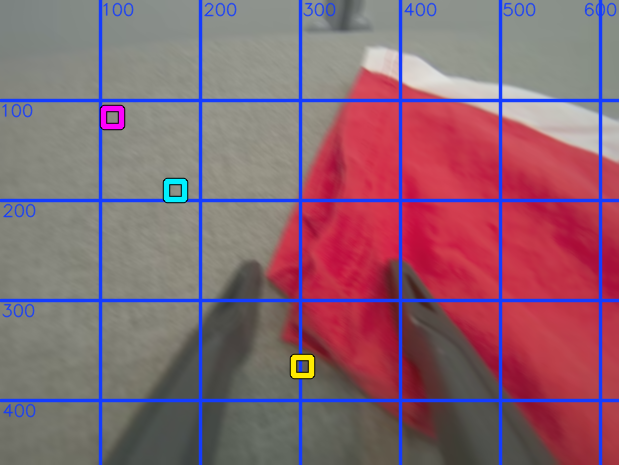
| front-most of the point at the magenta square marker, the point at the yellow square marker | The point at the yellow square marker. |
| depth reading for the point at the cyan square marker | 4.7 in. |
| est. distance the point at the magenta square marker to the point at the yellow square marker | 5.1 in. |
